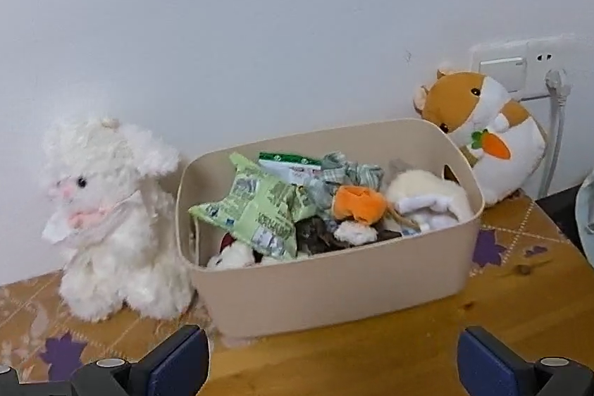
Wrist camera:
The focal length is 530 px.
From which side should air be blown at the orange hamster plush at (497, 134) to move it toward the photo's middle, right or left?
Right.
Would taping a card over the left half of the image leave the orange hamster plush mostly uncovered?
Yes.
